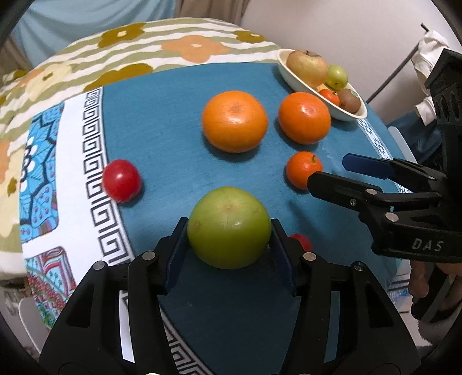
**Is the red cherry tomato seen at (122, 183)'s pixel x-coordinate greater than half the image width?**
No

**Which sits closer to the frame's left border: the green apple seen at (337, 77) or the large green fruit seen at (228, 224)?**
The large green fruit

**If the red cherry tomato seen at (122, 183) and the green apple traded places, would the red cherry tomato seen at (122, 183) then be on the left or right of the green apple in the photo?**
Right

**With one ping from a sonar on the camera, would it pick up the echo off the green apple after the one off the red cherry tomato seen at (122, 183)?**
Yes

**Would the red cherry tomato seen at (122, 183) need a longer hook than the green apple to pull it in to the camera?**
No

